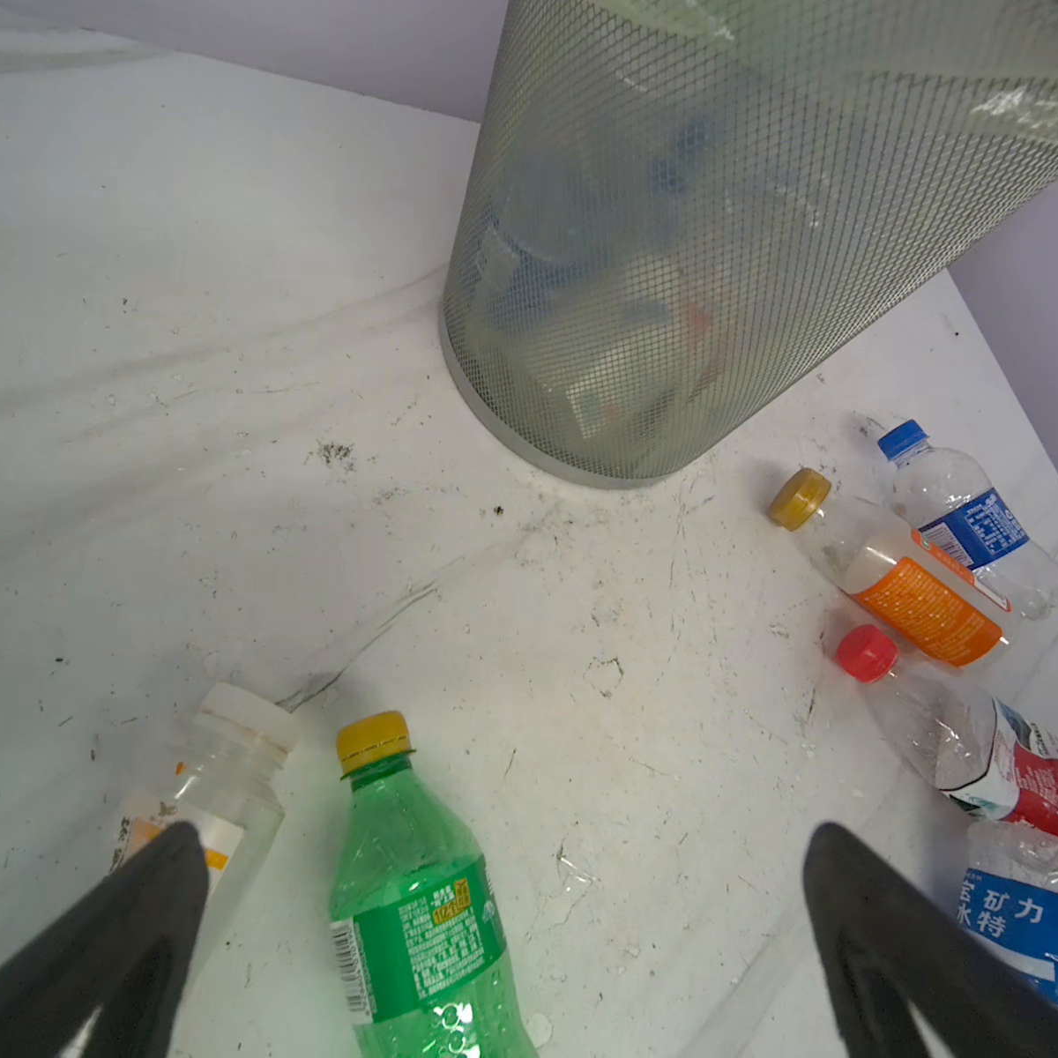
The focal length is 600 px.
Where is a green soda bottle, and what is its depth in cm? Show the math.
Position in the image: (413, 905)
Edge pixels: (331, 917), (488, 878)
Size in the image = √((488 - 331)² + (917 - 878)²) = 162 px
True size ≈ 5.8 cm
Distance = focal length × true size / size in the image = 600 × 5.8 / 162 = 21.5 cm
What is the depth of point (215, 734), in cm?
22.5
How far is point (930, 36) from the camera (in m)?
0.152
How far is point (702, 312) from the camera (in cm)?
26.0
